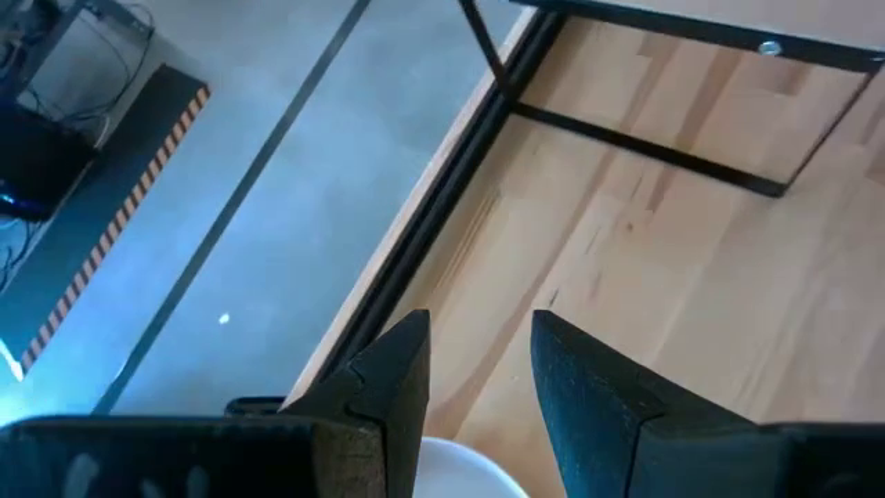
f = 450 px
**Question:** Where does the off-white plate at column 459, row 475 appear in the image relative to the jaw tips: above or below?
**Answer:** below

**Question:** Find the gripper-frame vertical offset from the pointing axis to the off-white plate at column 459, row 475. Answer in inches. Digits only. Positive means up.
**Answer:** -7.7

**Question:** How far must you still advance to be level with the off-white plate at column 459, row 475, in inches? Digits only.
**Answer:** 5.5

